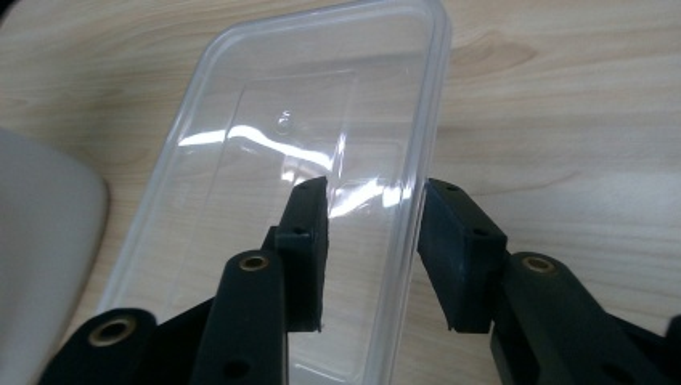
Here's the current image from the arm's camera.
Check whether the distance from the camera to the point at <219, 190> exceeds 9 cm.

yes

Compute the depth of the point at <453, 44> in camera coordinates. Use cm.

approx. 18.7 cm

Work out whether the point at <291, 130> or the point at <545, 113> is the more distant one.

the point at <291, 130>

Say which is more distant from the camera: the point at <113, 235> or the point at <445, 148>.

the point at <113, 235>

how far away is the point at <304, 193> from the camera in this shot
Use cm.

approx. 9.8 cm

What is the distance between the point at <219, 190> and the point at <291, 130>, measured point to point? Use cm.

approx. 5.9 cm

